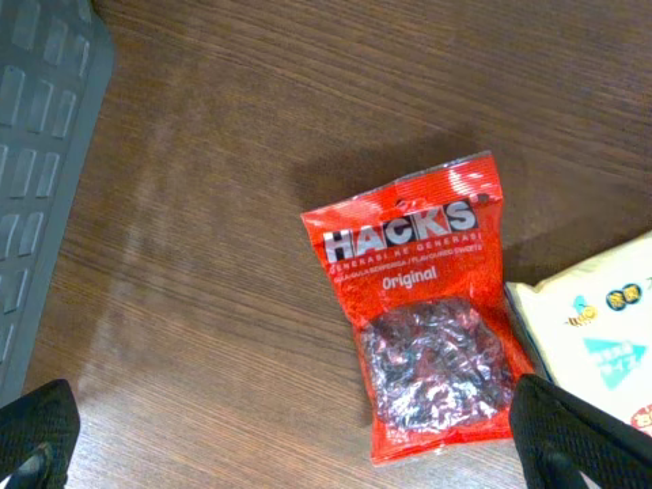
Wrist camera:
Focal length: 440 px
depth from camera for the point at (457,201)
Answer in m. Just the number.
=> 0.261
Depth reading at the point at (417,314) (m)? Just the number.
=> 0.251
Is the distance from the camera to the point at (31,148) greater than the distance to the point at (567,174)?
=> No.
